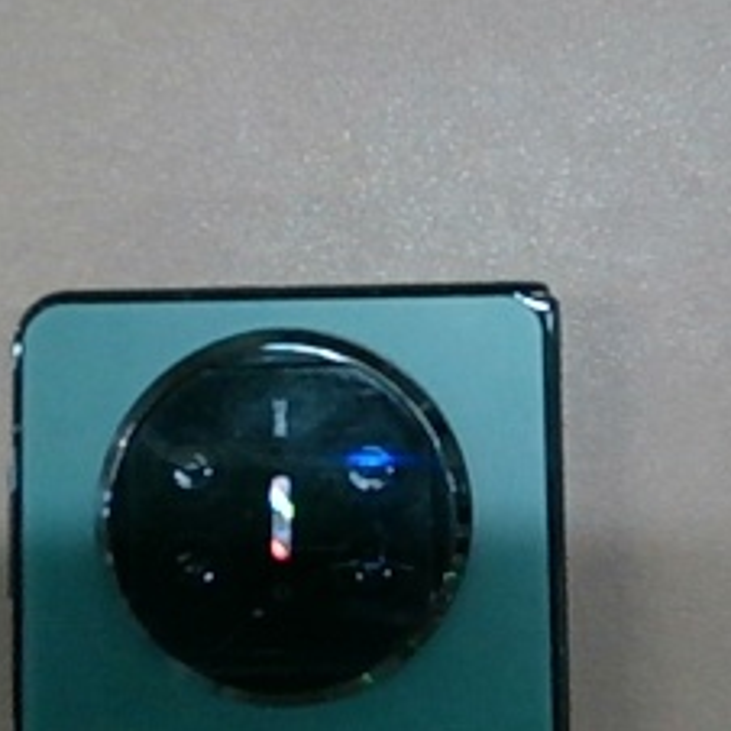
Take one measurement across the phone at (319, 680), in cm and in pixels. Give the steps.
Real size ~ 7.0 cm
Opposite edges: (18, 683), (565, 678)
Size in the image = sqrt((565 - 18)**2 + (683 - 678)**2) = 547 px
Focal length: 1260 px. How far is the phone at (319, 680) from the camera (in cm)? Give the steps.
Distance from the camera = focal length * real size / size in the image = 1260 * 7.0 / 547 = 16.1 cm
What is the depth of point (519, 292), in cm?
16.3
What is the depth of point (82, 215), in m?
0.175
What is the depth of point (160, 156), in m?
0.175
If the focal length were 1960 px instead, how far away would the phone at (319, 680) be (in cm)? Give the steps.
Distance from the camera = focal length * real size / size in the image = 1960 * 7.0 / 547 = 25.1 cm
